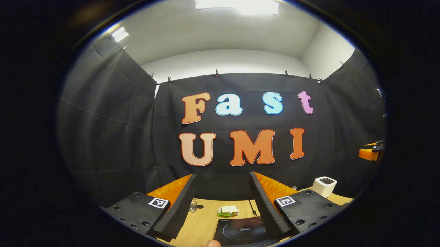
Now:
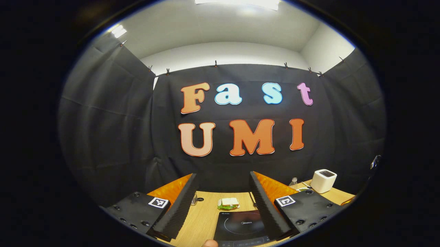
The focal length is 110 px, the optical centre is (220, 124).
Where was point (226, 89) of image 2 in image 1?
[227, 99]
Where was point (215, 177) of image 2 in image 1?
[215, 186]
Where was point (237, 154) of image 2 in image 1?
[237, 164]
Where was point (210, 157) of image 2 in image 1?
[210, 167]
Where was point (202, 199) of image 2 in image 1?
[202, 206]
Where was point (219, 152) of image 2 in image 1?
[219, 162]
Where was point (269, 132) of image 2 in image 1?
[269, 142]
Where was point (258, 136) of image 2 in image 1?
[258, 147]
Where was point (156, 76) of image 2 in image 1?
[157, 84]
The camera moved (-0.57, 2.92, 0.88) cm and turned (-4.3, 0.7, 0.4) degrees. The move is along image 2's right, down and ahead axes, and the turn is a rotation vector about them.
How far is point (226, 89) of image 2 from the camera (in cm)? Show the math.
In image 1: (227, 99)
Lens distortion: too large to triangulate
Depth ≈ 95.5 cm
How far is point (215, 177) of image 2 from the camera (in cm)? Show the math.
In image 1: (215, 186)
Lens distortion: too large to triangulate
Depth ≈ 85.2 cm
